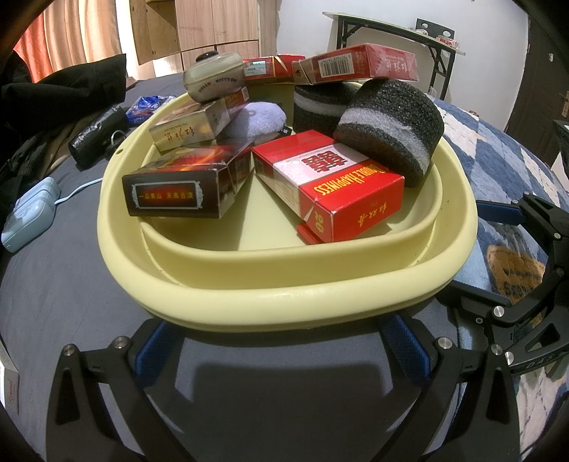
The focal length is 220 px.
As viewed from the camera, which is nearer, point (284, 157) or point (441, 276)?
point (441, 276)

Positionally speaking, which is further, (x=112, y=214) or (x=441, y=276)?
(x=112, y=214)

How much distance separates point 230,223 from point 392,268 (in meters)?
0.098

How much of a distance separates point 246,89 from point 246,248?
0.510 ft

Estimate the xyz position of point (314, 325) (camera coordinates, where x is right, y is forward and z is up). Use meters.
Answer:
(0.014, 0.076, -0.033)

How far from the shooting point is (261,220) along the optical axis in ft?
0.442

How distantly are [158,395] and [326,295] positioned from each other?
0.325 ft

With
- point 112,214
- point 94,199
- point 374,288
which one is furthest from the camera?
point 94,199

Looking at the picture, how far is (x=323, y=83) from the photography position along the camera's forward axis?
123mm

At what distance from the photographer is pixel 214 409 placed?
7.6 cm

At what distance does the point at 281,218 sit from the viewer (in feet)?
0.444

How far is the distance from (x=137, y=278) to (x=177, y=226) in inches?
1.91

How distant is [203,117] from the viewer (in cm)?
11.9

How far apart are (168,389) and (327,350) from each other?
84mm

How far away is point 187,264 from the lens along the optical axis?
9.2cm

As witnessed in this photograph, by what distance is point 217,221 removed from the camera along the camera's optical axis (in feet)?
0.437

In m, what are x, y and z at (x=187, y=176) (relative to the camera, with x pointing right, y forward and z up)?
(-0.039, 0.086, 0.027)

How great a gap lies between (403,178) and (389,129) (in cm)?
2.8

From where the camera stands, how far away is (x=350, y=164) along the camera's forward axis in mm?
117

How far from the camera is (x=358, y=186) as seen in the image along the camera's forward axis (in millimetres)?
102

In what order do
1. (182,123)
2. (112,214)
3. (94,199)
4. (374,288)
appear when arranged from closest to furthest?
(374,288)
(112,214)
(182,123)
(94,199)

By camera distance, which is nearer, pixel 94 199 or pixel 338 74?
pixel 338 74

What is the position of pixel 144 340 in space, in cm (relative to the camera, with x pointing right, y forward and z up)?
(-5.4, 6.9, -4.1)
